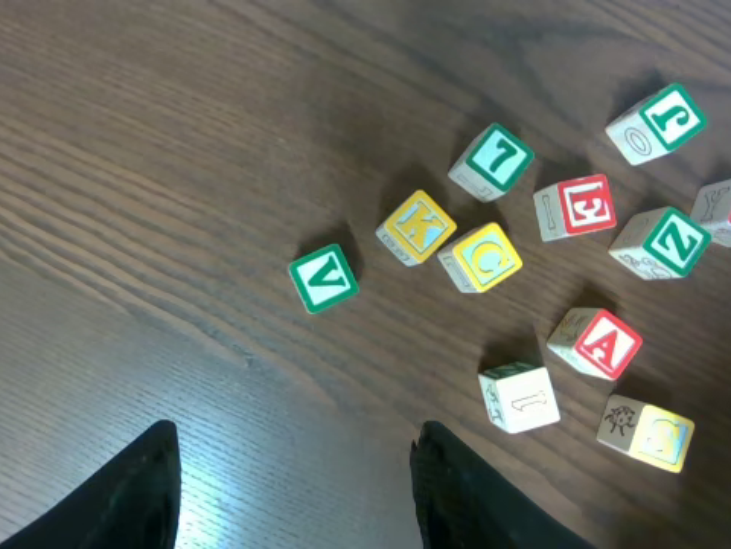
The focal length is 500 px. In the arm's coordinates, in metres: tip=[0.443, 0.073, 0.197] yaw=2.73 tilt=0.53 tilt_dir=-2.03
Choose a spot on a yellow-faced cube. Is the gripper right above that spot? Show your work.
Yellow-faced cube: at (416, 229)
Spot straight below the gripper: (282, 358)
Error right in the image ≈ 0.073 m
Error up in the image ≈ 0.073 m
Image right, in the arm's axes = (cos(yaw), sin(yaw)) = (cos(2.73), sin(2.73)) = (-0.916, 0.400)
Image up, in the arm's axes = (-sin(yaw), cos(yaw)) = (-0.400, -0.916)
Move = error right · image right + error up · image up = 0.073 · (-0.916, 0.400) + 0.073 · (-0.400, -0.916) = (-0.096, -0.038) m
Goal = tip + move = (0.443, 0.073) + (-0.096, -0.038) = (0.347, 0.035) m
Length of the move = √((-0.096)² + (-0.038)²) = 0.103 m
Lined up (within 0.02 m)? 0.103 ≥ 0.02, so no
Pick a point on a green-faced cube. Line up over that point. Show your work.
Green-faced cube: at (322, 273)
Spot straight below the gripper: (282, 358)
Error right in the image ≈ 0.021 m
Error up in the image ≈ 0.049 m
Image right, in the arm's axes = (cos(yaw), sin(yaw)) = (cos(2.73), sin(2.73)) = (-0.916, 0.400)
Image up, in the arm's axes = (-sin(yaw), cos(yaw)) = (-0.400, -0.916)
Move = error right · image right + error up · image up = 0.021 · (-0.916, 0.400) + 0.049 · (-0.400, -0.916) = (-0.039, -0.036) m
Goal = tip + move = (0.443, 0.073) + (-0.039, -0.036) = (0.404, 0.037) m
Length of the move = √((-0.039)² + (-0.036)²) = 0.053 m
Already lined up (within 0.02 m)? 0.053 ≥ 0.02, so no
